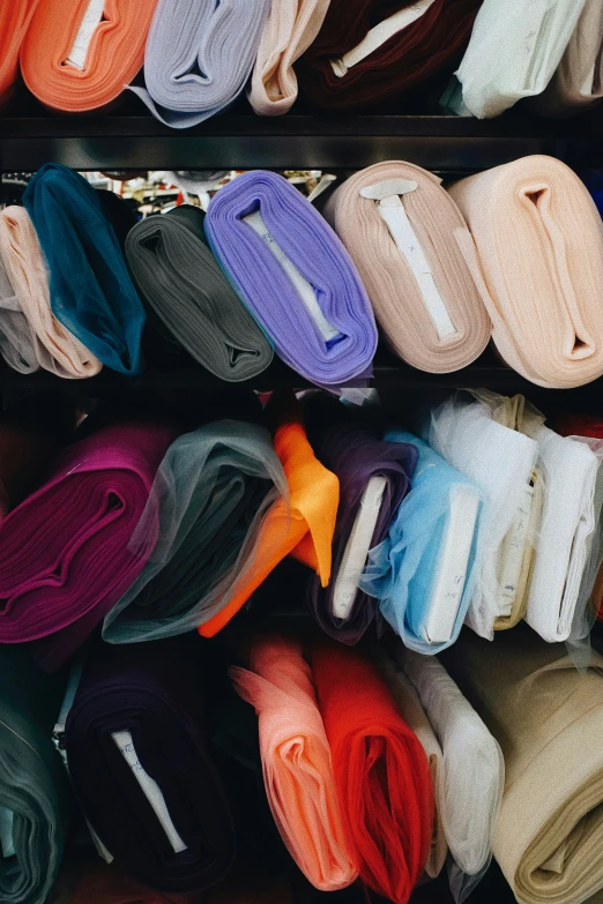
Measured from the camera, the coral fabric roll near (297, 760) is 102.0 centimeters away.
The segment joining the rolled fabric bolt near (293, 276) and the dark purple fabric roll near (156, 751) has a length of 51.2 centimeters.
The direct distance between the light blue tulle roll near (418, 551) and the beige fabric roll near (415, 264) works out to 29.4 centimeters.
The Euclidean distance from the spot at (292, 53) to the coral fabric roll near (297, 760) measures 71.1 centimeters.
